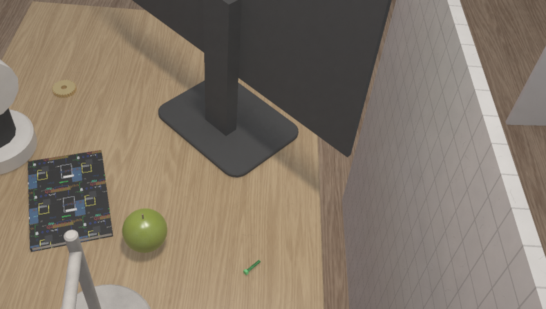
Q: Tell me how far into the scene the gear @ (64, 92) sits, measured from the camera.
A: 1.062 metres
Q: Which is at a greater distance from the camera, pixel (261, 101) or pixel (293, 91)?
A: Pixel (261, 101)
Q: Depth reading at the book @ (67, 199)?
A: 0.900 metres
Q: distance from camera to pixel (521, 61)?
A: 2.298 metres
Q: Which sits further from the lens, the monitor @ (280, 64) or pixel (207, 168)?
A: Pixel (207, 168)
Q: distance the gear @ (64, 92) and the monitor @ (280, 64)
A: 0.449 metres
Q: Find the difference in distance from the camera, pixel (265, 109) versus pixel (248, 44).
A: 0.194 metres
